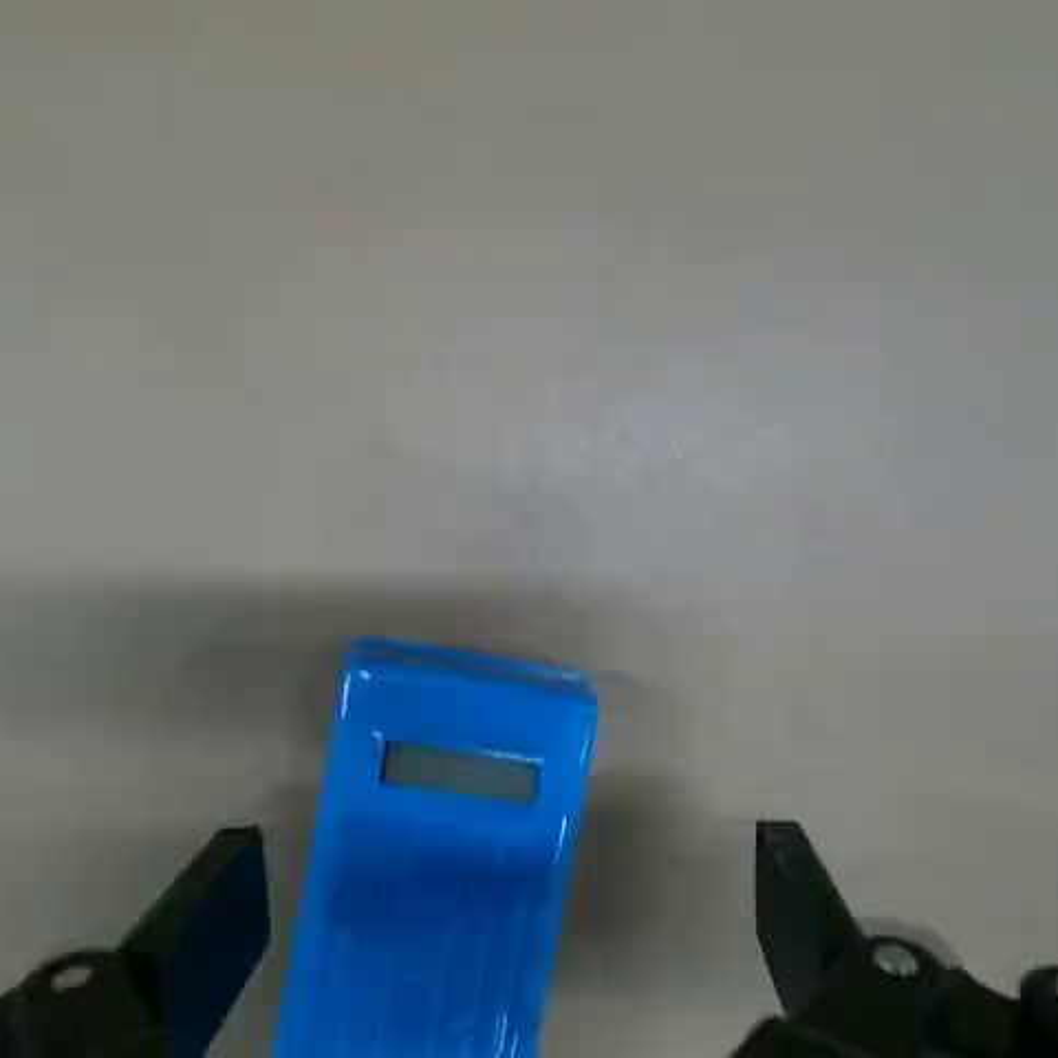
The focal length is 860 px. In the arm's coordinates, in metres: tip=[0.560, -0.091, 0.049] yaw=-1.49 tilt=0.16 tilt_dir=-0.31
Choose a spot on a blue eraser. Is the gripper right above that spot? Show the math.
Blue eraser: pixel (437, 860)
Where the gripper would land: (518, 810)
Offset right in the image ≈ -0.016 m
Offset up in the image ≈ -0.010 m
Image right, in the arm's axes = (cos(yaw), sin(yaw)) = (cos(-1.49), sin(-1.49)) = (0.081, -0.997)
Image up, in the arm's axes = (-sin(yaw), cos(yaw)) = (0.997, 0.081)
Move = offset right × image right + offset up × image up = -0.016 × (0.081, -0.997) + (-0.010) × (0.997, 0.081) = (-0.011, 0.015) m
Target = tip + move = (0.560, -0.091) + (-0.011, 0.015) = (0.549, -0.076) m
Distance to move = √((-0.011)² + 0.015²) = 0.019 m
Lined up (within 0.02 m)? 0.019 < 0.02, so yes
